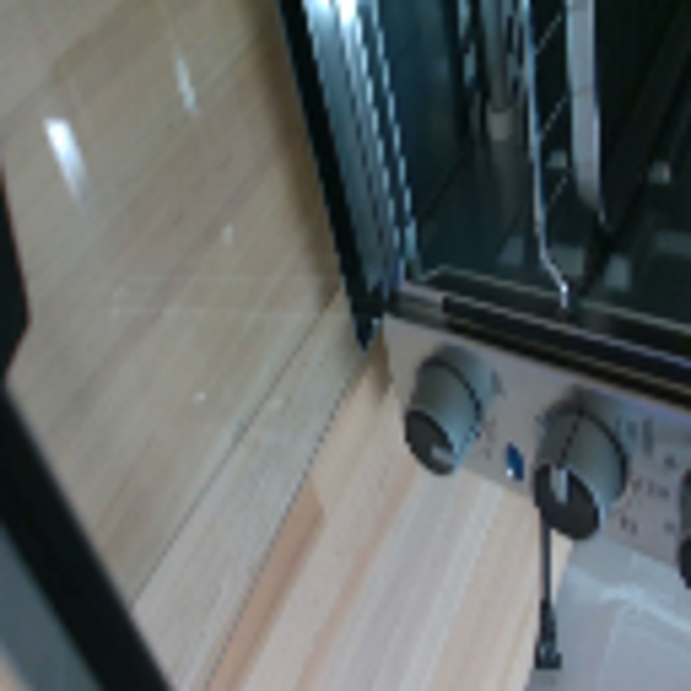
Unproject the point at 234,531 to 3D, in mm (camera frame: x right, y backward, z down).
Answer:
(-50, -299, 63)

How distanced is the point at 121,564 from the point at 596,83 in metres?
0.23

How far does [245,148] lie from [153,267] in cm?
5.7

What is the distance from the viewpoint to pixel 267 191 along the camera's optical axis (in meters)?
0.29

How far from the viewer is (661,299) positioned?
279 millimetres

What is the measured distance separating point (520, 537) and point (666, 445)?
0.984 feet

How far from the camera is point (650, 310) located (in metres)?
0.28

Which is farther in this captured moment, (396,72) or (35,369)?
(396,72)

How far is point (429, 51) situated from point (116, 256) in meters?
0.18

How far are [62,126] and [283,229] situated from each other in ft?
0.34

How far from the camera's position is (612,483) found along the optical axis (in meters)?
0.28

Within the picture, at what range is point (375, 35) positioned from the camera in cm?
29.2

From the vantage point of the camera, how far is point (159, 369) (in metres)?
0.26

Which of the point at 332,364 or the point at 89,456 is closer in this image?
the point at 89,456

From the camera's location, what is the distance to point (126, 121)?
0.769ft

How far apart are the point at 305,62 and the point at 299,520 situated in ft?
0.54

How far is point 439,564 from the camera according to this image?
45.3 cm

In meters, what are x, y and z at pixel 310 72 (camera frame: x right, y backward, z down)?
(-0.015, -0.274, -0.083)

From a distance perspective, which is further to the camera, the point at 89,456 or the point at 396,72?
the point at 396,72

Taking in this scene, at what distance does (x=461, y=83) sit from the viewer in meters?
0.37

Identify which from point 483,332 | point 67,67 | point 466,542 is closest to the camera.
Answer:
point 67,67

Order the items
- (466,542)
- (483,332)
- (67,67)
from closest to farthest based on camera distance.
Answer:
(67,67) → (483,332) → (466,542)

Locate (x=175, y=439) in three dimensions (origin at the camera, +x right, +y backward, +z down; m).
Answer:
(-0.068, -0.267, 0.029)
